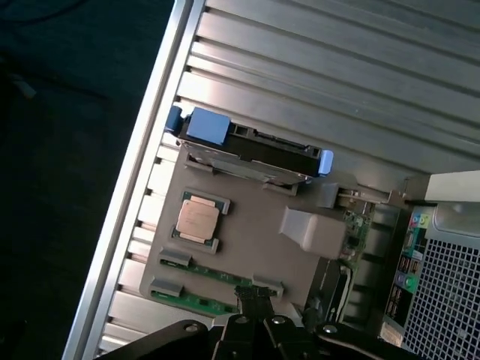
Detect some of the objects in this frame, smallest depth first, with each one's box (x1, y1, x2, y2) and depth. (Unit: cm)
green RAM stick: [151, 291, 238, 316]; 32.8 cm
green RAM stick: [160, 260, 252, 286]; 33.2 cm

